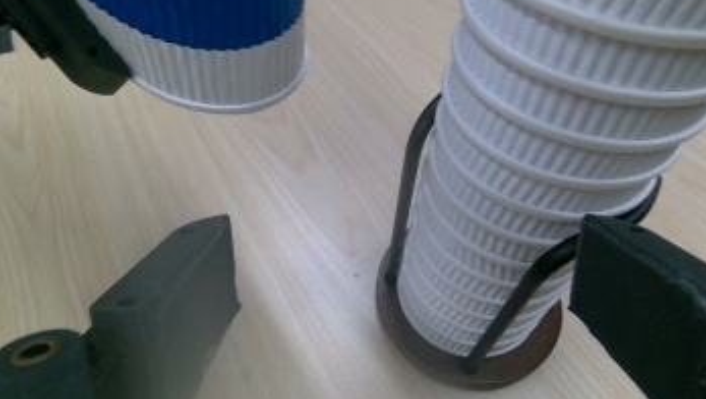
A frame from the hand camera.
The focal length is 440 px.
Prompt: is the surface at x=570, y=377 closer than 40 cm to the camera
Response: yes

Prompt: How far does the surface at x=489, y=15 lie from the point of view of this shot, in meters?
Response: Around 0.116 m.

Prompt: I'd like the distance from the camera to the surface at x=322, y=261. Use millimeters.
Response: The depth is 277 mm.

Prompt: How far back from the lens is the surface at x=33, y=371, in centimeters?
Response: Close to 5.7 cm.

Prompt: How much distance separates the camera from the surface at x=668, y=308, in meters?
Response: The depth is 0.071 m.

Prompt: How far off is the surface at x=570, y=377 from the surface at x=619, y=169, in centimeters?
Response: It comes to 16.1 cm.

